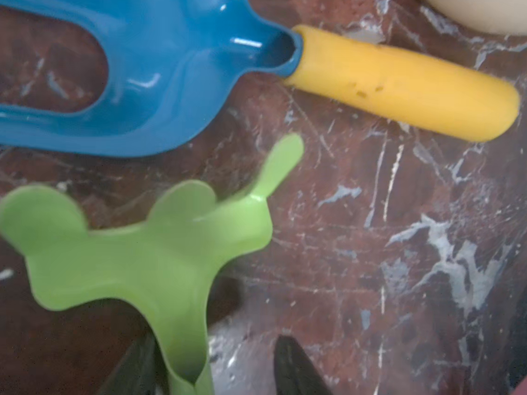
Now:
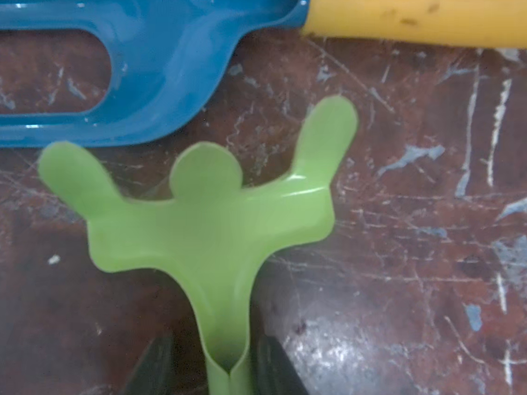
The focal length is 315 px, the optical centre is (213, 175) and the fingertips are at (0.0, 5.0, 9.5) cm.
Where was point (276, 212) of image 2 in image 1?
[231, 227]
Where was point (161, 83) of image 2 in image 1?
[159, 102]
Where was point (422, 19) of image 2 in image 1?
[370, 94]
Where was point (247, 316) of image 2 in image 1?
[205, 331]
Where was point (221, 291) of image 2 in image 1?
[179, 310]
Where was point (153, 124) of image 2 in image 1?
[144, 141]
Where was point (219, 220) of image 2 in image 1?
[185, 241]
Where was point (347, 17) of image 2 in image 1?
[323, 80]
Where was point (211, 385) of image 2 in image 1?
out of view
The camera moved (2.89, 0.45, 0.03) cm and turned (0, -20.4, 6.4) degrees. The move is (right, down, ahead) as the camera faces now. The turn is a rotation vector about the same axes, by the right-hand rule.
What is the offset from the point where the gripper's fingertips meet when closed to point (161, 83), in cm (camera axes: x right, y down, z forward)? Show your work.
Match in image 1: (159, 102)
Lens distortion: small
Corrected for the turn = (159, 102) rotated by (0, 20.4, -6.4) degrees = (264, 102)
Parallax in x = 264 − 161 = 103 px
Pixels from centre = 264 − 213 = 51 px
Depth = (focal length × move right − pixels from centre × move ahead) / parallax = (315 × 2.89 − 51 × 0.03) / 103 = (910.35 − 1.53) / 103 = 908.82 / 103 = 8.8 cm
Right of the camera ≈ -1.4 cm
Down from the camera ≈ -2.4 cm
Offset = (right, down, depth) − fingertips = (-1.4, -2.4, 8.8) − (0.0, 5.0, 9.5) = (-1.4, -7.4, -0.7) cm
Between the fingers? no
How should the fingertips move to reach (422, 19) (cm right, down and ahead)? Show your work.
Match in image 1: (370, 94)
Lens distortion: small
Corrected for the turn = (370, 94) rotated by (0, 20.4, -6.4) degrees = (534, 40)
Parallax in x = 534 − 422 = 112 px
Pixels from centre = 534 − 213 = 321 px
Depth = (focal length × move right − pixels from centre × move ahead) / parallax = (315 × 2.89 − 321 × 0.03) / 112 = (910.35 − 9.63) / 112 = 900.72 / 112 = 8.0 cm
Right of the camera ≈ 5.4 cm
Down from the camera ≈ -3.7 cm
Offset = (right, down, depth) − fingertips = (5.4, -3.7, 8.0) − (0.0, 5.0, 9.5) = (5.4, -8.7, -1.5) cm
Between the fingers? no
